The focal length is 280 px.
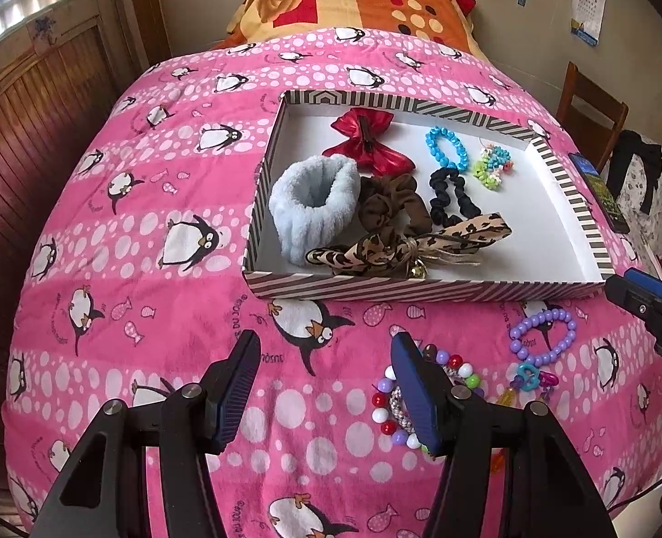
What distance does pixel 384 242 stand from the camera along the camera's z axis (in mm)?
185

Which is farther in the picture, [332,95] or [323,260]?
[332,95]

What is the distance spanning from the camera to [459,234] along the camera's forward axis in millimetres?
179

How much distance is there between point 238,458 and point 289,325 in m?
0.093

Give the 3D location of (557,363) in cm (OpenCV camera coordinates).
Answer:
(18.9, 7.7, 16.9)

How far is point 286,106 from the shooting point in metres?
0.268

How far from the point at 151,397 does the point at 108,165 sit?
10.85 inches

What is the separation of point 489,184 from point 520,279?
0.105 metres

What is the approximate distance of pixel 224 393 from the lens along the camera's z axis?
2.95 inches

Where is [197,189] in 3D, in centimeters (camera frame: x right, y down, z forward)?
(-12.2, -7.3, 23.1)

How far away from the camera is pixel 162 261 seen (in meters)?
0.194

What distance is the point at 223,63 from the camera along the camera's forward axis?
1.170 ft

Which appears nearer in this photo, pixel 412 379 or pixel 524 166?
pixel 412 379

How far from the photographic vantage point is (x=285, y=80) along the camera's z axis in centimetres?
32.9

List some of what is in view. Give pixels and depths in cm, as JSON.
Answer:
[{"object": "quilt", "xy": [155, 247], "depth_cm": 19.9}]

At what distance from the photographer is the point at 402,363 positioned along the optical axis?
101 millimetres

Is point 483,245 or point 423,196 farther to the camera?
point 423,196

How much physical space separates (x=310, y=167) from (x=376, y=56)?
0.343m
